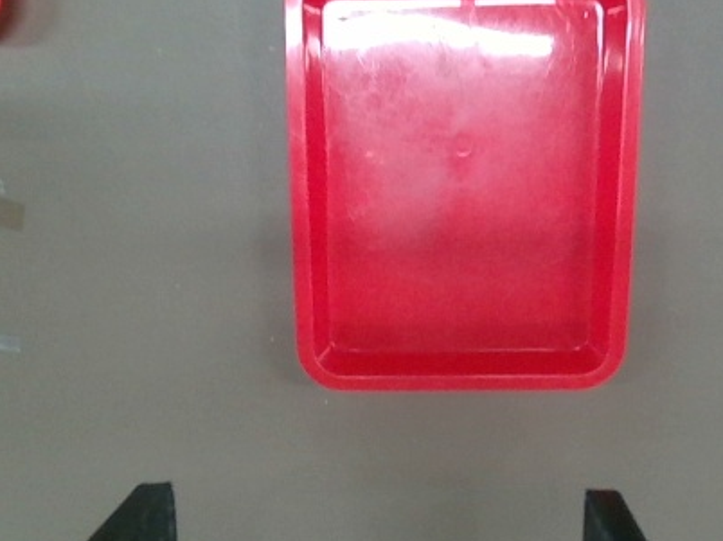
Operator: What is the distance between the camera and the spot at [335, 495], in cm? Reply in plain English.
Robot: The z-distance from the camera to the spot at [335, 495] is 62.5 cm.
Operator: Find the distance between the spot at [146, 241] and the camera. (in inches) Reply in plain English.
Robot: The distance between the lens and the spot at [146, 241] is 23.1 in.
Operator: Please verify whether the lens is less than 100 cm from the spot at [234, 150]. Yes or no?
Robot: yes
